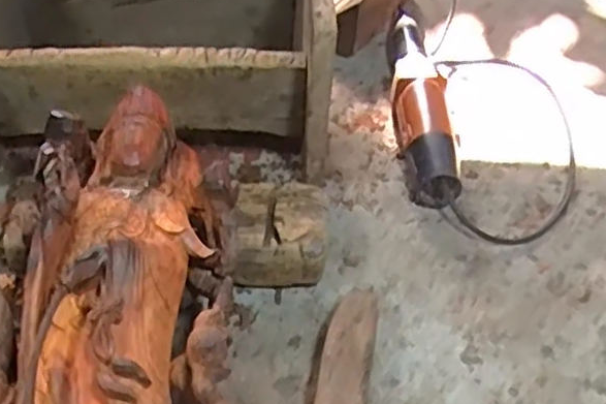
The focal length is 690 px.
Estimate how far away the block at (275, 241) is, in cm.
74.3
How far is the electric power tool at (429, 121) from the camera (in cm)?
89.9
